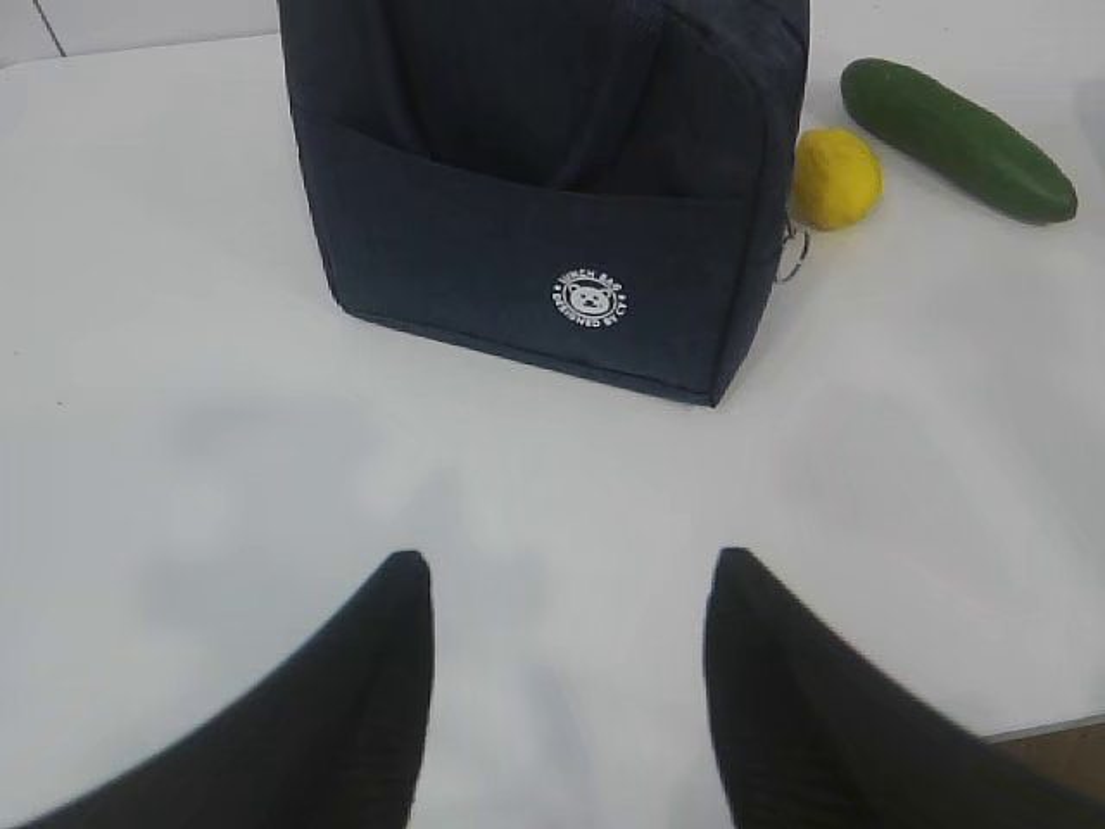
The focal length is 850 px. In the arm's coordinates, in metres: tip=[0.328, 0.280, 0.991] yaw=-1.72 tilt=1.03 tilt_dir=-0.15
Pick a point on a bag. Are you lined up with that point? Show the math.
Bag: at (534, 189)
Where the gripper would land, going straight down: below the image
Offset right in the image ≈ -0.011 m
Offset up in the image ≈ 0.231 m
Image right, in the arm's axes = (cos(yaw), sin(yaw)) = (cos(-1.72), sin(-1.72)) = (-0.149, -0.989)
Image up, in the arm's axes = (-sin(yaw), cos(yaw)) = (0.989, -0.149)
Move = offset right × image right + offset up × image up = -0.011 × (-0.149, -0.989) + 0.231 × (0.989, -0.149) = (0.230, -0.024) m
Goal = tip + move = (0.328, 0.280) + (0.230, -0.024) = (0.558, 0.256) m
Distance to move = √(0.230² + (-0.024)²) = 0.231 m
Lined up (within 0.02 m)? 0.231 ≥ 0.02, so no
